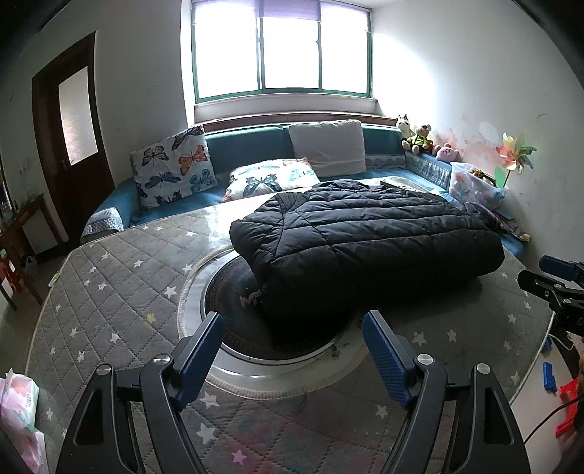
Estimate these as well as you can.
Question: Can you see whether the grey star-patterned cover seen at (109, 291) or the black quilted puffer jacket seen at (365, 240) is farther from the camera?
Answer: grey star-patterned cover

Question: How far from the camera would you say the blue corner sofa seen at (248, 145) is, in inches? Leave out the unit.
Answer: 69.3

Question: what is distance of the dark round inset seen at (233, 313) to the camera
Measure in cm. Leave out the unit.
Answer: 36.7

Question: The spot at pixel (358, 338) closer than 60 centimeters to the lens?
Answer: yes

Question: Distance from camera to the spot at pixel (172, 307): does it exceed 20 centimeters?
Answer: yes

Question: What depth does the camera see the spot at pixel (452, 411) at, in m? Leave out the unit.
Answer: 0.193

